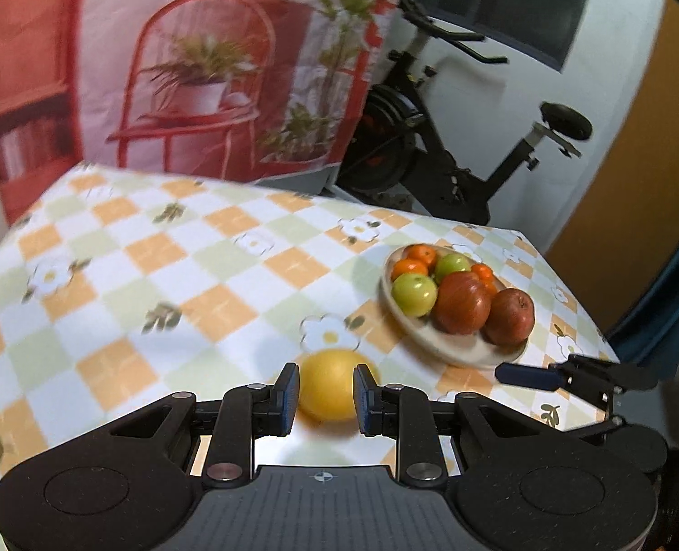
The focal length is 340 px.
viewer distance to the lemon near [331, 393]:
21.5 centimetres
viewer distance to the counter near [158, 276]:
30.1 centimetres
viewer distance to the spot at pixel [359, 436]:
24.1 centimetres
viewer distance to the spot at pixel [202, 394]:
22.9 centimetres
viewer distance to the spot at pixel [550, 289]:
51.1 centimetres
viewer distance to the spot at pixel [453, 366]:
32.2 centimetres
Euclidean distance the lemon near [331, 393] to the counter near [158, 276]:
20.8 centimetres
